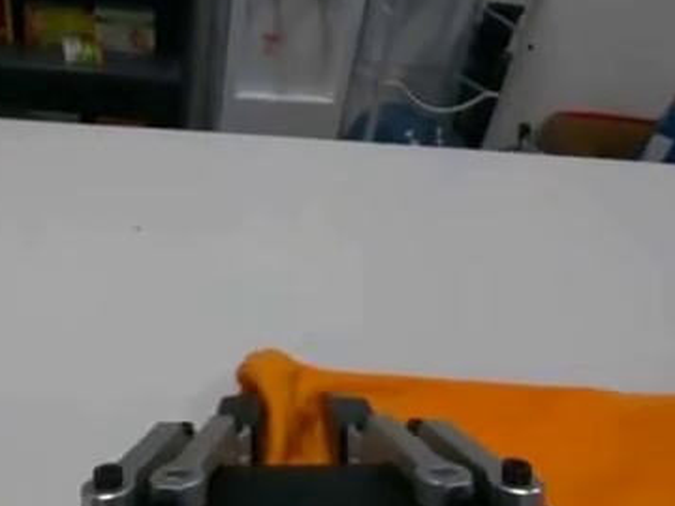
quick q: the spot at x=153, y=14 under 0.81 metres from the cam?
no
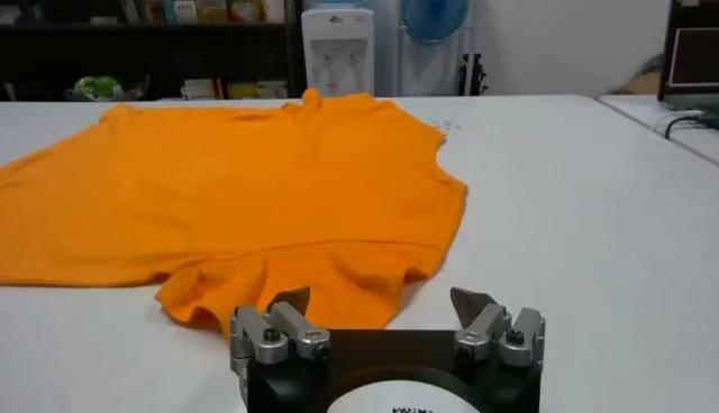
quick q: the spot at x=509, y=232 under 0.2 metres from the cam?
no
